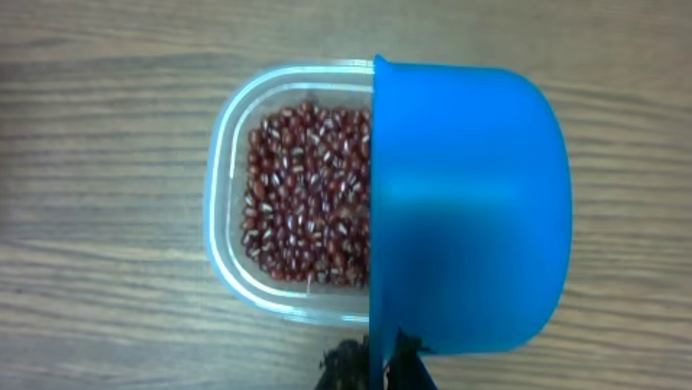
### So how far away from us is point (x=10, y=370) in this picture? Report lengths in centimeters. Just the number.
28

### Point (x=675, y=106) is less than 40 cm from camera, true?
Yep.

### Depth to point (x=445, y=61), please. Report lengths in centimeters. Just the number.
29

